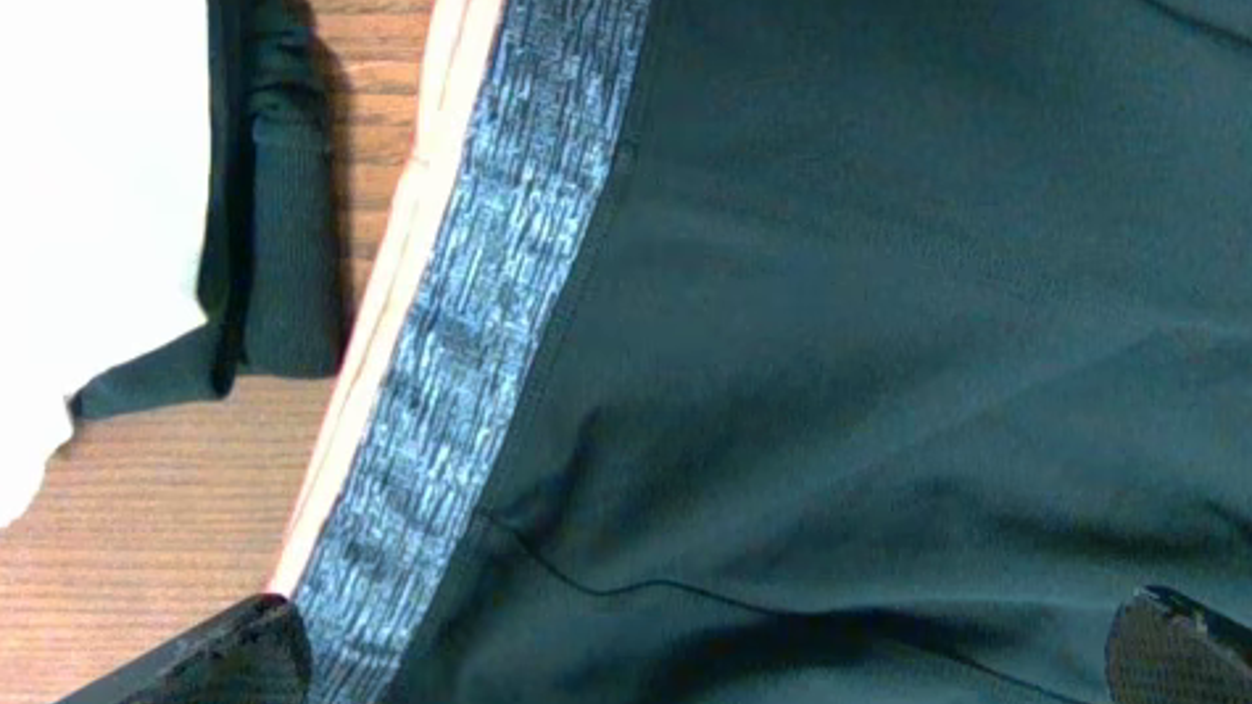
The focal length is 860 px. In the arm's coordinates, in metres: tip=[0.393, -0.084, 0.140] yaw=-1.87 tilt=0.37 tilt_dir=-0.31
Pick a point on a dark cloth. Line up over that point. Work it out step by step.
Dark cloth: at (272, 330)
Where the gripper would land: (707, 407)
Offset right in the image ≈ -0.114 m
Offset up in the image ≈ 0.023 m
Image right, in the arm's axes = (cos(yaw), sin(yaw)) = (cos(-1.87), sin(-1.87)) = (-0.295, -0.956)
Image up, in the arm's axes = (-sin(yaw), cos(yaw)) = (0.956, -0.295)
Move = offset right × image right + offset up × image up = -0.114 × (-0.295, -0.956) + 0.023 × (0.956, -0.295) = (0.056, 0.102) m
Target = tip + move = (0.393, -0.084) + (0.056, 0.102) = (0.449, 0.018) m
Distance to move = √(0.056² + 0.102²) = 0.116 m
Lined up already (within 0.02 m)? 0.116 ≥ 0.02, so no
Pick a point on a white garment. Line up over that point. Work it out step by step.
White garment: at (32, 14)
Where the gripper would land: (707, 407)
Offset right in the image ≈ -0.136 m
Offset up in the image ≈ 0.091 m
Image right, in the arm's axes = (cos(yaw), sin(yaw)) = (cos(-1.87), sin(-1.87)) = (-0.295, -0.956)
Image up, in the arm's axes = (-sin(yaw), cos(yaw)) = (0.956, -0.295)
Move = offset right × image right + offset up × image up = -0.136 × (-0.295, -0.956) + 0.091 × (0.956, -0.295) = (0.127, 0.103) m
Target = tip + move = (0.393, -0.084) + (0.127, 0.103) = (0.520, 0.019) m
Distance to move = √(0.127² + 0.103²) = 0.164 m
Lined up already (within 0.02 m)? 0.164 ≥ 0.02, so no
